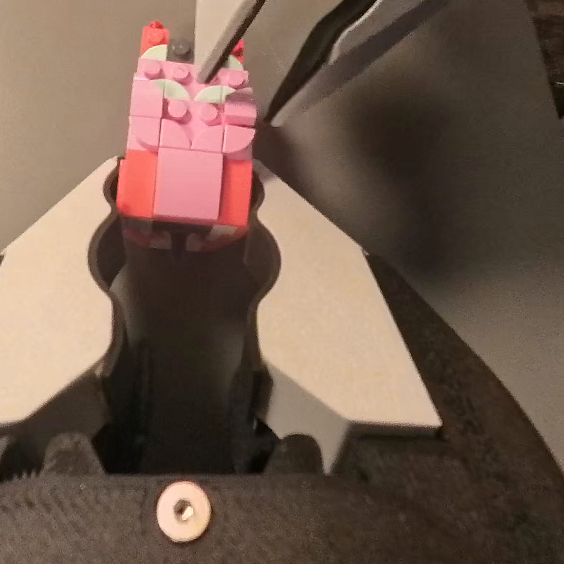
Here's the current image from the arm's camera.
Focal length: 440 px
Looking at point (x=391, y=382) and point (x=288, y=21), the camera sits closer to point (x=391, y=382).
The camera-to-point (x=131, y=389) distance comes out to 0.134 metres.
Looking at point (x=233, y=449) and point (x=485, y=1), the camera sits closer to point (x=233, y=449).
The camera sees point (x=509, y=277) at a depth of 0.188 metres.
